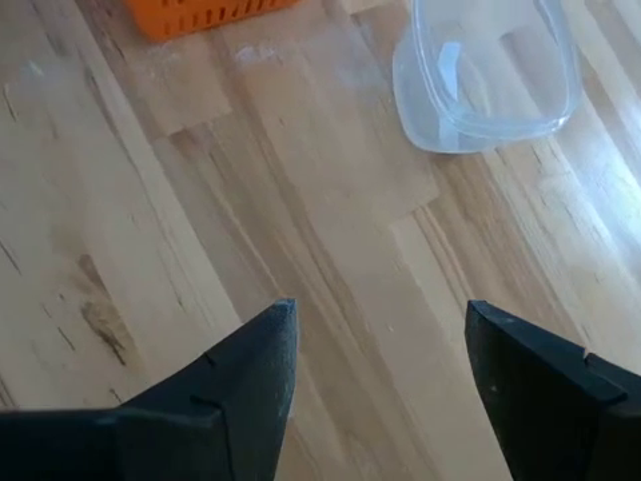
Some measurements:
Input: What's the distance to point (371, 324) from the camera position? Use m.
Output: 0.216m.
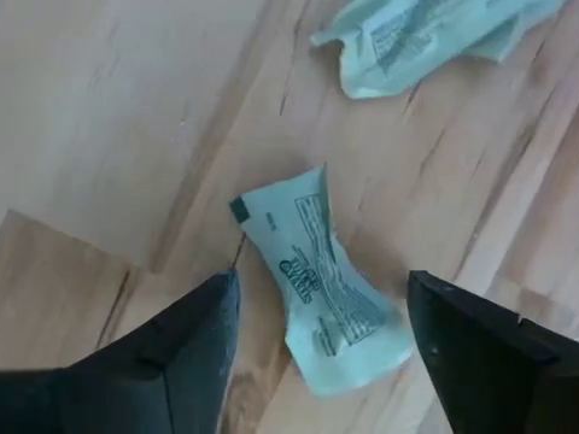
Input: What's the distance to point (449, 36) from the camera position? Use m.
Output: 0.103m.
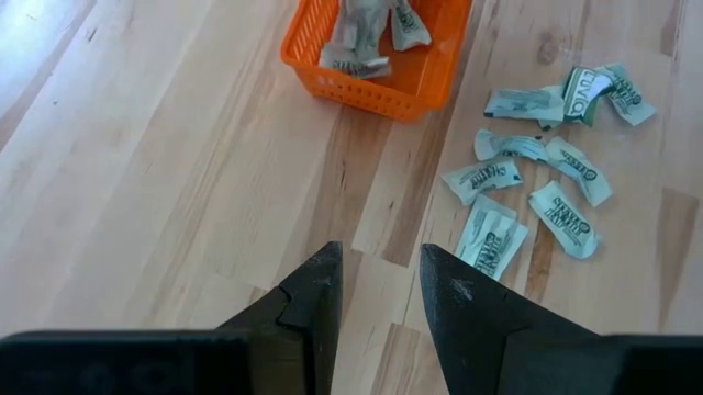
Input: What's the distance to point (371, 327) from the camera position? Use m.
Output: 0.245m.
